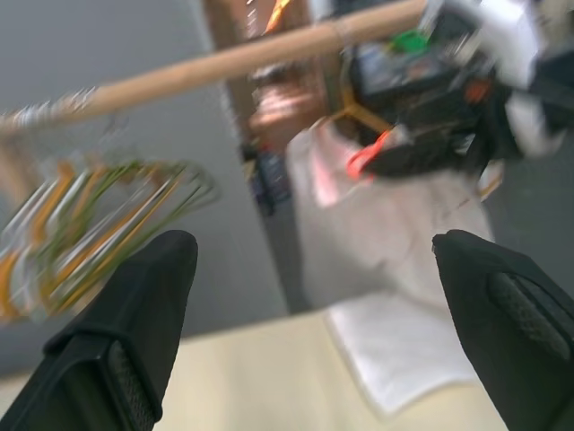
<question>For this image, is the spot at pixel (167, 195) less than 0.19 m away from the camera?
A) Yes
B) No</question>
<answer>B</answer>
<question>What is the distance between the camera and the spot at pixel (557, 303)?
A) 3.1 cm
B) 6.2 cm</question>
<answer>B</answer>
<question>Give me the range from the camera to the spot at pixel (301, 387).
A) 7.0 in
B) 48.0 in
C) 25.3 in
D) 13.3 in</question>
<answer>D</answer>
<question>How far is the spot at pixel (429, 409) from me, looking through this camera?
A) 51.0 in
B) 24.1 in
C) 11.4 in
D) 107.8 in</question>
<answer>C</answer>
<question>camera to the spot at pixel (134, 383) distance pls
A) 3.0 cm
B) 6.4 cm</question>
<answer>B</answer>
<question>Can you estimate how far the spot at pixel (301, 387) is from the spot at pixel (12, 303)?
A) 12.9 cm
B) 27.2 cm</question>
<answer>B</answer>
